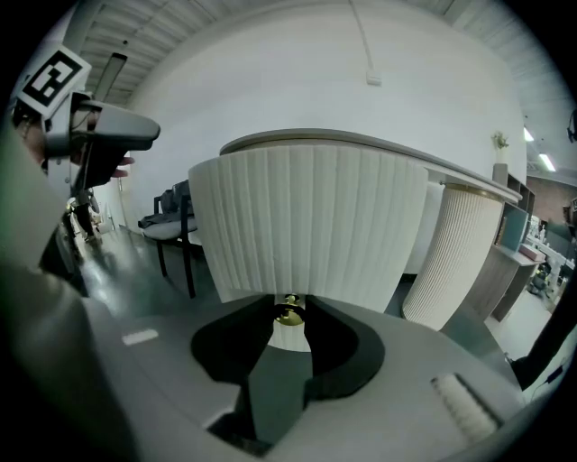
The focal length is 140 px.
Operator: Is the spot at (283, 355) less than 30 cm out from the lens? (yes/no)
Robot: no
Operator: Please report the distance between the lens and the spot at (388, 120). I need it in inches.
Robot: 21.4 in
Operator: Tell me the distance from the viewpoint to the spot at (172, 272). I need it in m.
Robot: 0.894 m
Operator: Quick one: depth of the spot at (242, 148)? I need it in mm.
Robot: 220 mm
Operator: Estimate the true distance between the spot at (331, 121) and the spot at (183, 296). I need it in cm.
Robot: 140.4 cm
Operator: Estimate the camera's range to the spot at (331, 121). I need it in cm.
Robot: 62.4 cm
